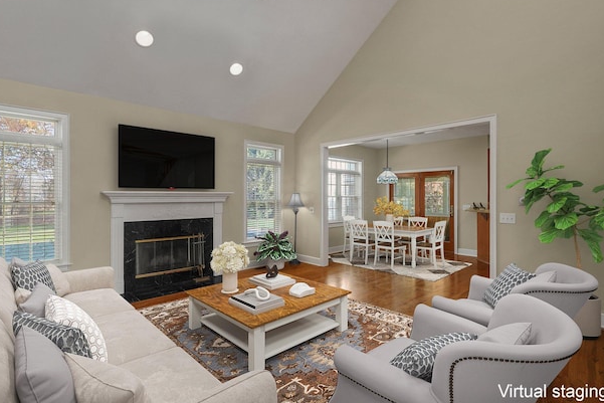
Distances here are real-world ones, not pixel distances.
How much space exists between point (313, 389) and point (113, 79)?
14.4ft

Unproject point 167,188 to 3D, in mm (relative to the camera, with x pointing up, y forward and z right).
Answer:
(207, 4844, -2109)

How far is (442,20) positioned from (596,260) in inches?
143

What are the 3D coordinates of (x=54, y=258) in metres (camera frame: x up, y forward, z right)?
(-0.73, 3.99, -3.17)

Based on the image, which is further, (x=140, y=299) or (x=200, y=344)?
(x=140, y=299)

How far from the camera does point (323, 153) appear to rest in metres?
6.15

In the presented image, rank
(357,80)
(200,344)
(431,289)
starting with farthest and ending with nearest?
(357,80) > (431,289) > (200,344)

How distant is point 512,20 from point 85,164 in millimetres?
5815

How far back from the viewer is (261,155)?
20.3 ft

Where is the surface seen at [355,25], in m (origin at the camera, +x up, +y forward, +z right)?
(2.89, 4.99, 0.88)

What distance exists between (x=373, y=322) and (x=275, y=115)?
4.19 meters

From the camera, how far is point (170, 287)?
185 inches

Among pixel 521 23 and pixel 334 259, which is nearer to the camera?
pixel 521 23

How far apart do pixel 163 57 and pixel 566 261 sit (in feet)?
18.4

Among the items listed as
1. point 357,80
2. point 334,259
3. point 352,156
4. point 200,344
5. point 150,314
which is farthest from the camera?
point 352,156

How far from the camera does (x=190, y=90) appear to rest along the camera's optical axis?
4754 mm

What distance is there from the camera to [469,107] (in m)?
4.14

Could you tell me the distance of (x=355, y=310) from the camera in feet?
12.2

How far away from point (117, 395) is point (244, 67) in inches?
184

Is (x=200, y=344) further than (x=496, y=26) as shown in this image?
No

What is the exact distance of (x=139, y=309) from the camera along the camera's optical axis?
3.83m

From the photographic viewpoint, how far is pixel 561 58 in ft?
11.3

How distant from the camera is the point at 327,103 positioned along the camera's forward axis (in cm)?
603
